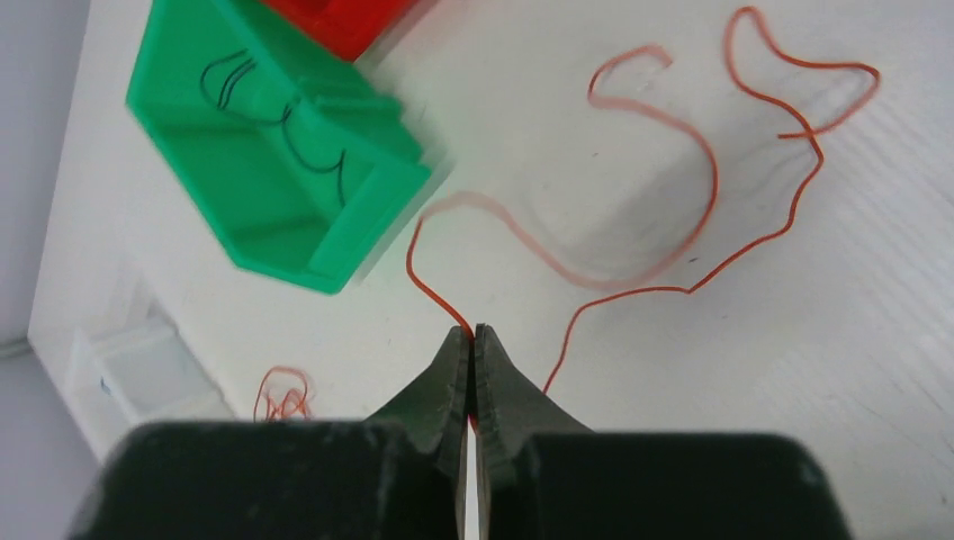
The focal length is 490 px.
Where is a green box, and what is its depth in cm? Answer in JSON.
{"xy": [289, 149], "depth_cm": 35.6}
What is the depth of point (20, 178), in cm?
58.1
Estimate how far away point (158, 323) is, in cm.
51.3
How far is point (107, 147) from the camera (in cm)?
50.8
